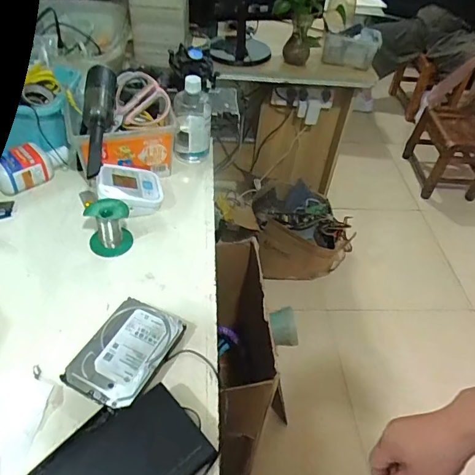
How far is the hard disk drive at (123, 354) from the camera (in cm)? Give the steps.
Opposite edges: (157, 308), (89, 398)
True span across the line of sight ≈ 15.1 cm
Span in pixels = √((157 - 89)² + (398 - 308)²) = 113 px
Focal length ≈ 430 px
Distance = focal length × true span / span in pixels = 430 × 15.1 / 113 = 57.5 cm
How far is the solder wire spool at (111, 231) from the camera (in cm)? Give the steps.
Opposite edges: (108, 198), (108, 257)
True span across the line of sight ≈ 9.6 cm
Span in pixels = 257 - 198 = 59 px
Distance = focal length × true span / span in pixels = 430 × 9.6 / 59 = 70.0 cm
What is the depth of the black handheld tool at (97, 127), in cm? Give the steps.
Opposite edges: (101, 65), (89, 179)
True span across the line of sight ≈ 19.0 cm
Span in pixels = √((101 - 89)² + (179 - 65)²) = 115 px
Distance = focal length × true span / span in pixels = 430 × 19.0 / 115 = 71.0 cm
